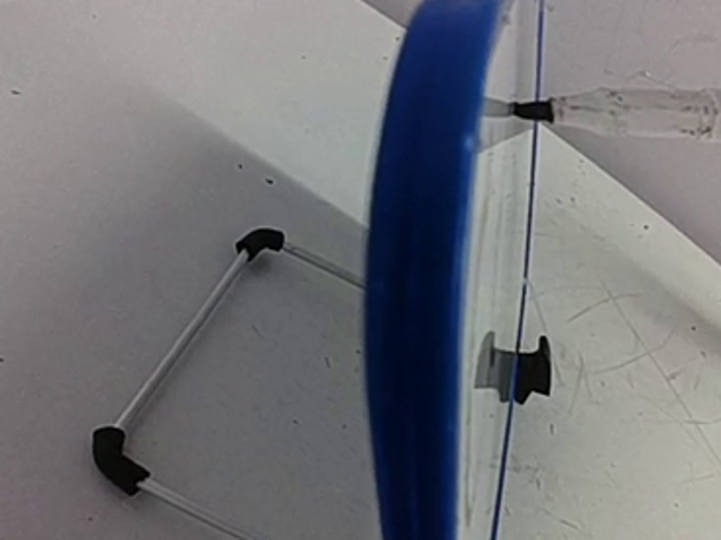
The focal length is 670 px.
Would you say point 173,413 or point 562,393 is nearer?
point 173,413

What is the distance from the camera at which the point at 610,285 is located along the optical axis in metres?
0.50

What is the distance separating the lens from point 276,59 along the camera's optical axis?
516 millimetres

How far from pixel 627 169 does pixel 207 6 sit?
475mm

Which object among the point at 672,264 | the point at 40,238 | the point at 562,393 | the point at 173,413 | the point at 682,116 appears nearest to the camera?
the point at 682,116

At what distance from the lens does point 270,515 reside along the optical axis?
0.24 m

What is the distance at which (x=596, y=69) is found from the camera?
2.203 feet

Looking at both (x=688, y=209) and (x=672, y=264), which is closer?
(x=672, y=264)

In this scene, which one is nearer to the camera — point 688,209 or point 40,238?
point 40,238

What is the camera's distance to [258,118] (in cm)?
43.8

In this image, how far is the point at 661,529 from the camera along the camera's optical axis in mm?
322

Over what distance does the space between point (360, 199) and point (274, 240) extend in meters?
0.10

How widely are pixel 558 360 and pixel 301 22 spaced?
0.40 meters

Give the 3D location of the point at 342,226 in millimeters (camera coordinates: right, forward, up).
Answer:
(-10, 392, 25)

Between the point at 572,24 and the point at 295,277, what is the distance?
490 millimetres

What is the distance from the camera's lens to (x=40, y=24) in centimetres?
39.9

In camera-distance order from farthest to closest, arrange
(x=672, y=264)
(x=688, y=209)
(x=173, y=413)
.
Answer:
(x=688, y=209) > (x=672, y=264) > (x=173, y=413)

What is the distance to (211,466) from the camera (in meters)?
0.24

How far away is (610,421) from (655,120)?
12.08 inches

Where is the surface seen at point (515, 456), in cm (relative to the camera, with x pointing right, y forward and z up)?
(7.6, 31.6, -9.2)

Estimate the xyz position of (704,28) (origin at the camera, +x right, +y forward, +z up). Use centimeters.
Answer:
(35.3, 60.5, 25.9)

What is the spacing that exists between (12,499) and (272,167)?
0.842ft

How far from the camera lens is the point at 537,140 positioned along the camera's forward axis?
2.136 ft
